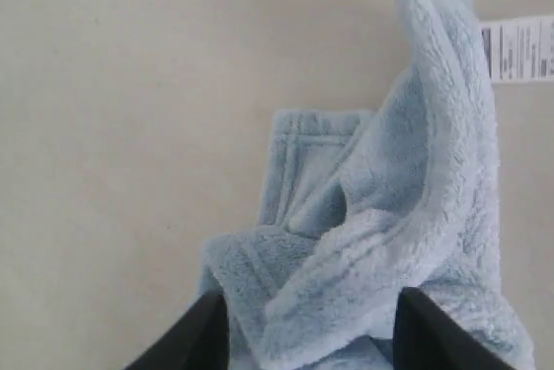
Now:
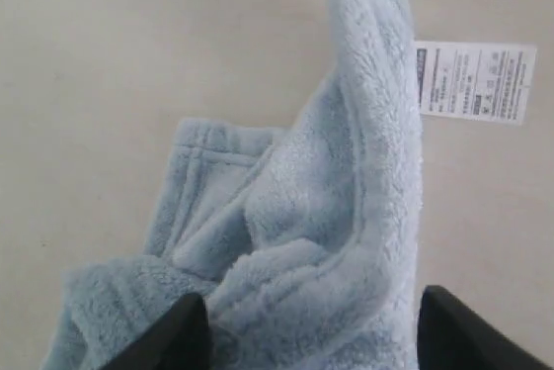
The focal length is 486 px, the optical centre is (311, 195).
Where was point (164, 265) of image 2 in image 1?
[282, 232]
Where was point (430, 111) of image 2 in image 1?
[500, 80]
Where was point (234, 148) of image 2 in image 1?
[326, 131]
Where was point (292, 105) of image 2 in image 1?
[372, 88]
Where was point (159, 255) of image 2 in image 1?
[275, 225]
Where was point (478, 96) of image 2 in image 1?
[544, 60]
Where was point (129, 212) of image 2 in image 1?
[240, 193]
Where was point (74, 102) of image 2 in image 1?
[179, 107]
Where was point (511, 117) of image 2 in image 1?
out of view
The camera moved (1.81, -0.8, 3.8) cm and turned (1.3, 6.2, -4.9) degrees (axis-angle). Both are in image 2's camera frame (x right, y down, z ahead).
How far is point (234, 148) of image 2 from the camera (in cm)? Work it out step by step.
Same point in image 1: (326, 131)
Lens distortion: small
Without the rotation = (326, 131) rotated by (-1.3, -6.2, 4.9) degrees = (278, 141)
Disparity in x = 278 - 234 = 44 px
Pixels from centre = 278 - 311 = -33 px
Depth = (focal length × move right - pixels from centre × move ahead) / disparity = (486 × 1.81 - (-33) × 3.8) / 44 = (879.66 - (-125.4)) / 44 = 1005.06 / 44 = 22.8 cm
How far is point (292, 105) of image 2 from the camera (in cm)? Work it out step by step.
Same point in image 1: (372, 88)
Lens distortion: small
Without the rotation = (372, 88) rotated by (-1.3, -6.2, 4.9) degrees = (327, 104)
Disparity in x = 327 - 292 = 35 px
Pixels from centre = 327 - 311 = 16 px
Depth = (focal length × move right - pixels from centre × move ahead) / disparity = (486 × 1.81 - 16 × 3.8) / 35 = (879.66 - 60.8) / 35 = 818.86 / 35 = 23.4 cm
